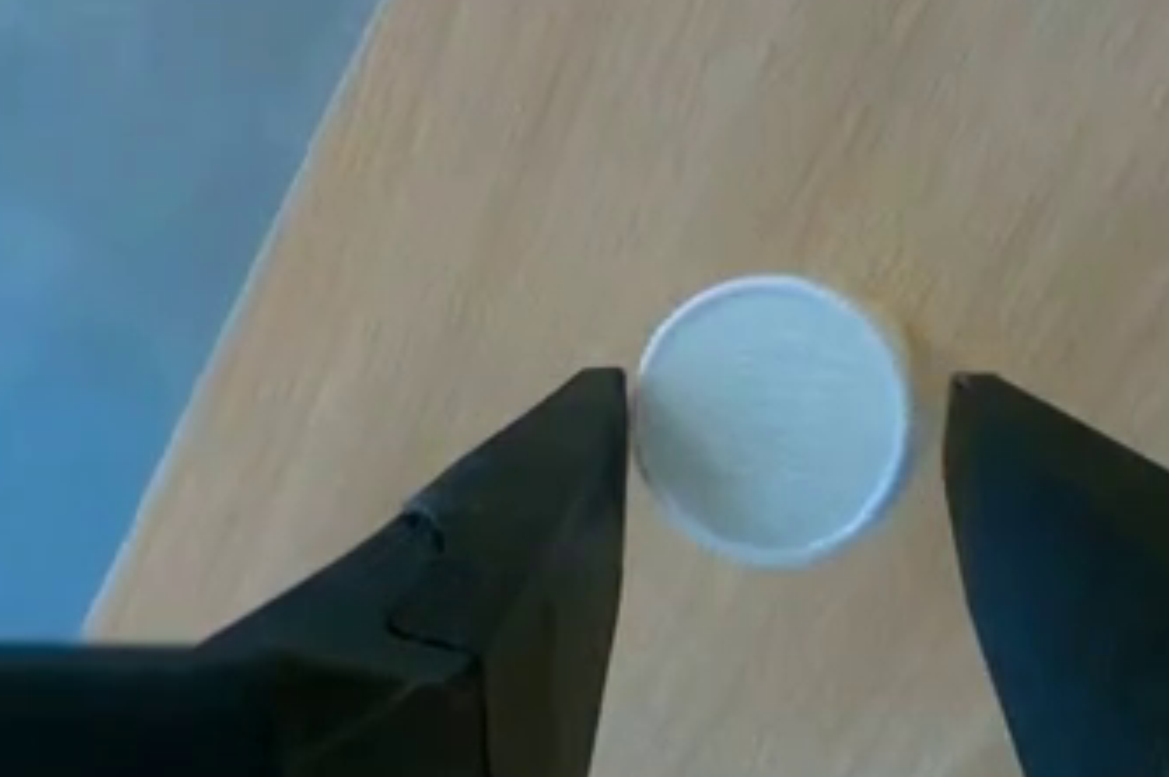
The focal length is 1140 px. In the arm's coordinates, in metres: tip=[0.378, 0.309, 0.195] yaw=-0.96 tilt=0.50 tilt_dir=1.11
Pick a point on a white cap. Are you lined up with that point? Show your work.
White cap: pixel (778, 411)
Going straight down, the gripper lands at: (809, 427)
Offset right in the picture ≈ 0.000 m
Offset up in the picture ≈ 0.003 m
Picture right, in the arm's axes = (cos(yaw), sin(yaw)) = (cos(-0.96), sin(-0.96)) = (0.574, -0.819)
Picture up, in the arm's axes = (-sin(yaw), cos(yaw)) = (0.819, 0.574)
Move = offset right × picture right + offset up × picture up = 0.000 × (0.574, -0.819) + 0.003 × (0.819, 0.574) = (0.002, 0.002) m
Target = tip + move = (0.378, 0.309) + (0.002, 0.002) = (0.380, 0.311) m
Distance to move = √(0.002² + 0.002²) = 0.003 m
Lined up (within 0.02 m)? 0.003 < 0.02, so yes
